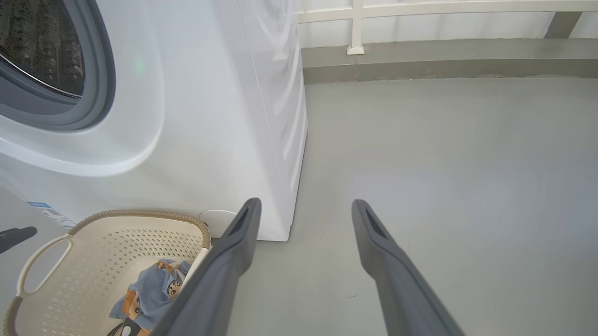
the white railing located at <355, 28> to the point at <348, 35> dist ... 0.096 m.
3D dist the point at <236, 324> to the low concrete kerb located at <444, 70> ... 1.023 m.
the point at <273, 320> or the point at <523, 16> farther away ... The point at <523, 16>.
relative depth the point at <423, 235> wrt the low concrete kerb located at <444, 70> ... -0.396 m.
